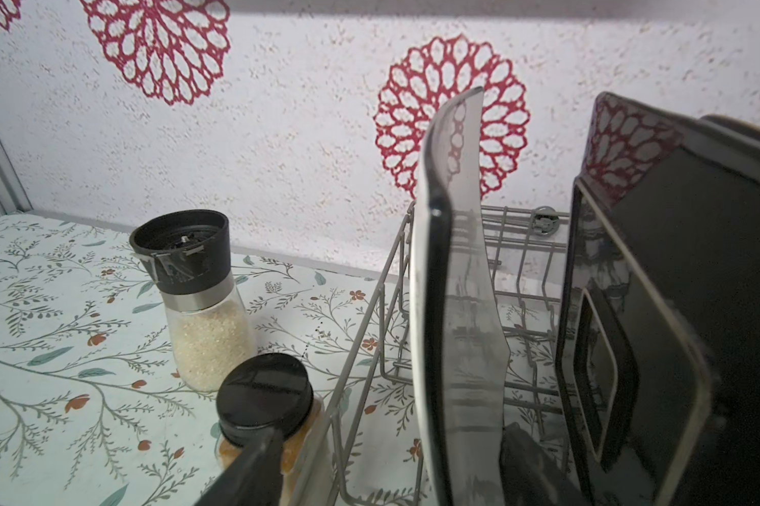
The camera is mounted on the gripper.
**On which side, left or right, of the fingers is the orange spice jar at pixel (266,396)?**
Left.

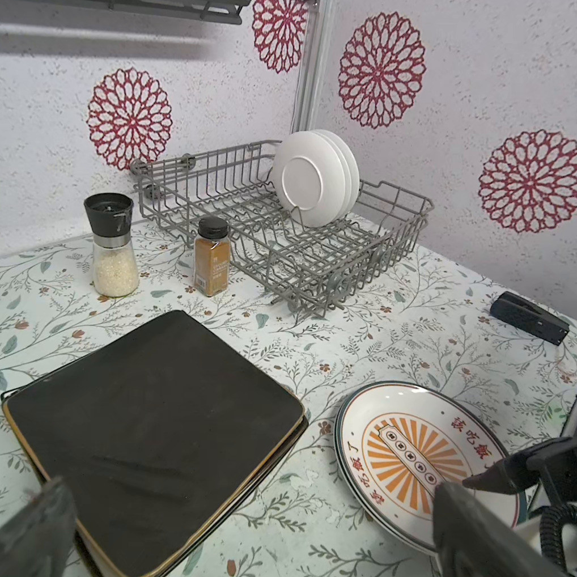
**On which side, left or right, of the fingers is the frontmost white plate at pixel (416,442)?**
Right.

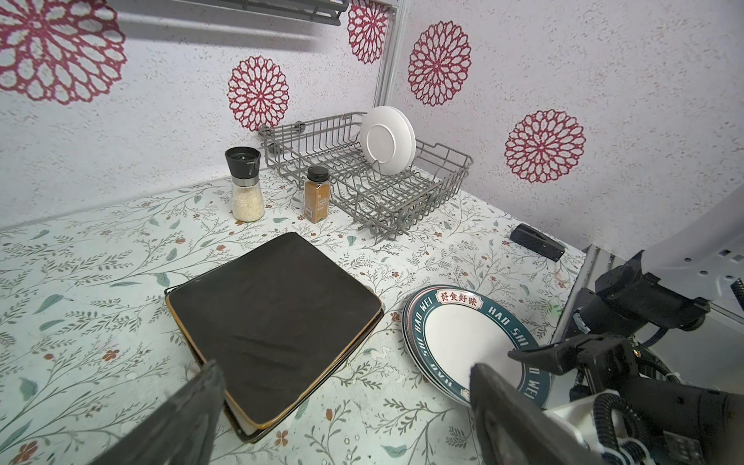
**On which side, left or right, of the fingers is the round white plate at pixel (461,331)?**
Right.

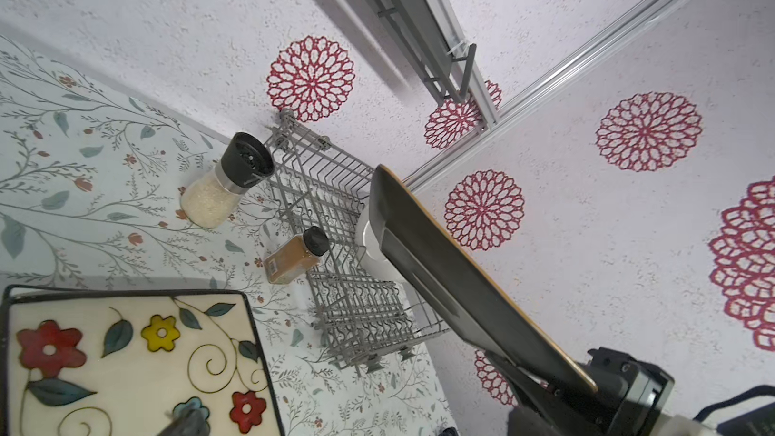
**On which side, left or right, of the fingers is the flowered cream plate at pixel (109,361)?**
Left.

